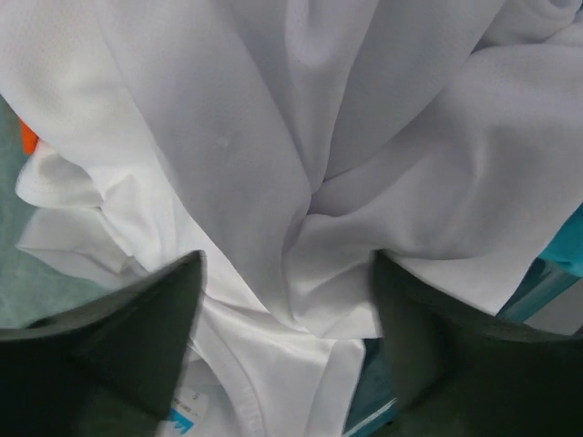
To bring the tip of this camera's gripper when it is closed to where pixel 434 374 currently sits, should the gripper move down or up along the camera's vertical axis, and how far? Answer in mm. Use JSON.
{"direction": "down", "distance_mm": 17}

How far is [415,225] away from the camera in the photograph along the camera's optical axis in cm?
11.3

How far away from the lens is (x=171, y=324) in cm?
11.3

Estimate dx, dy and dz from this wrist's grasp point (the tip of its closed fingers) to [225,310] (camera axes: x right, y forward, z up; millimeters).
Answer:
(-37, 57, -36)

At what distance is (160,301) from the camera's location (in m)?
0.10

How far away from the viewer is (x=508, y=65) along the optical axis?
0.10 meters

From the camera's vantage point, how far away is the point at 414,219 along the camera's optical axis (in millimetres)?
113

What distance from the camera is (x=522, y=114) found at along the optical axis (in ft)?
0.33

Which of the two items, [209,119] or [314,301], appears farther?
[314,301]

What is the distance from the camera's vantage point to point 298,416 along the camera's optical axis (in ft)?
0.73

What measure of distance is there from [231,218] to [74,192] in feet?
0.41

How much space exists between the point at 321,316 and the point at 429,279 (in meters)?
0.04

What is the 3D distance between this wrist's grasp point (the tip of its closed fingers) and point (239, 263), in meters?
0.03

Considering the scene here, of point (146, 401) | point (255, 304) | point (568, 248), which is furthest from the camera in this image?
point (255, 304)

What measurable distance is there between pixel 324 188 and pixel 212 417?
158 mm

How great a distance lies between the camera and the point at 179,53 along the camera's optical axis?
90 mm

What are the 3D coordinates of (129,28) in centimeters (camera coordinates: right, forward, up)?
(-4.3, 9.0, 4.8)

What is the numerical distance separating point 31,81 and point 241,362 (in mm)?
171

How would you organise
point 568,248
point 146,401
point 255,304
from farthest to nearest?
1. point 255,304
2. point 568,248
3. point 146,401

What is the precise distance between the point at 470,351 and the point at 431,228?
2.13 inches

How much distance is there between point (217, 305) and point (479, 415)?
163 mm

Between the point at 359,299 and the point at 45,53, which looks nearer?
the point at 45,53

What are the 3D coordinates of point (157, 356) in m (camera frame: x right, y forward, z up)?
(-0.041, 0.102, -0.040)

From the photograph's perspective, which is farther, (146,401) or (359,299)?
(359,299)

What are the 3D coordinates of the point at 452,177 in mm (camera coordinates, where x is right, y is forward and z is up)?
(47, 110, 12)

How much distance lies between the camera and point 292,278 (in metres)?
0.13

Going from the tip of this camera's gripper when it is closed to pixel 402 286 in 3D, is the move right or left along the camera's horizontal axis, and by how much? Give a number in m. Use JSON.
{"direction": "right", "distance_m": 0.036}
